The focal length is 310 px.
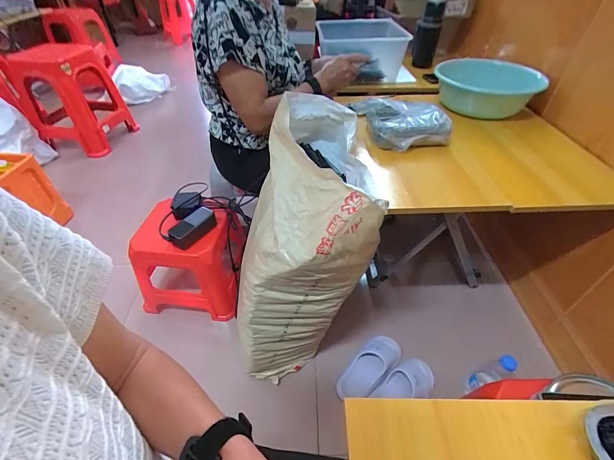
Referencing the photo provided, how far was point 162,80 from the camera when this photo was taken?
5.970 ft

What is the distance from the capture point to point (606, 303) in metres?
0.762

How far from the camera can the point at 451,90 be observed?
0.978 m

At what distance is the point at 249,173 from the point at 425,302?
73.6cm

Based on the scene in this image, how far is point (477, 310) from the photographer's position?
3.445 ft

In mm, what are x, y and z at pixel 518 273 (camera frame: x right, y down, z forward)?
(688, 142, 1019)

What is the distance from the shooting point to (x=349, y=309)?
3.689 ft

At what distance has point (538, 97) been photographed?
3.086 feet

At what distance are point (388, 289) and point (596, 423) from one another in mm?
804

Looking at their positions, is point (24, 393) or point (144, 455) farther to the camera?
point (144, 455)

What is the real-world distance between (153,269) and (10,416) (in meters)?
0.796

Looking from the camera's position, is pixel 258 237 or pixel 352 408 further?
pixel 258 237

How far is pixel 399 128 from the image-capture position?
79.9cm

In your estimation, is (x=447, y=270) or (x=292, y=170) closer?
(x=292, y=170)

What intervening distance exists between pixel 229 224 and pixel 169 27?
6.935ft

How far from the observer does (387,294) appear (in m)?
1.116

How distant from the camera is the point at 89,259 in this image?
249mm

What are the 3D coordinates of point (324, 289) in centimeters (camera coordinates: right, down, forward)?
(3.6, 12.2, 64.9)

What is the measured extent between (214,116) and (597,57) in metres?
1.023

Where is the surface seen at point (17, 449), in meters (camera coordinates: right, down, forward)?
(-0.143, 0.108, 0.155)

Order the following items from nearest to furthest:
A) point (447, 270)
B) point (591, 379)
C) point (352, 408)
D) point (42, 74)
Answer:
1. point (352, 408)
2. point (591, 379)
3. point (447, 270)
4. point (42, 74)

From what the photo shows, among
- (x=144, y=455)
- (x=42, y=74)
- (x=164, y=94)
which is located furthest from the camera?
(x=164, y=94)

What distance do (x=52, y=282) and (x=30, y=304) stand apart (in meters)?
0.032
